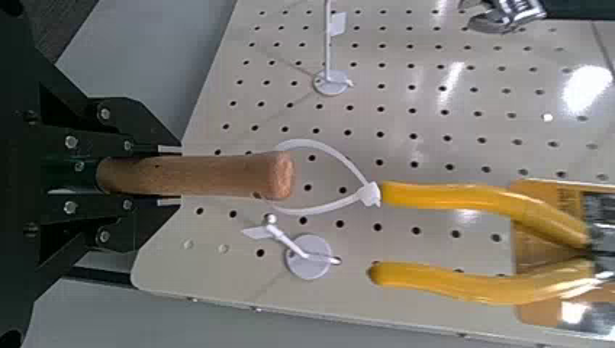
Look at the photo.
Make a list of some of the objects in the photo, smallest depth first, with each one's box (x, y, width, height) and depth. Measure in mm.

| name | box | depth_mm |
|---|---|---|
| yellow-handled pliers | [368, 183, 247, 121] | 145 |
| white pegboard | [132, 0, 483, 347] | 294 |

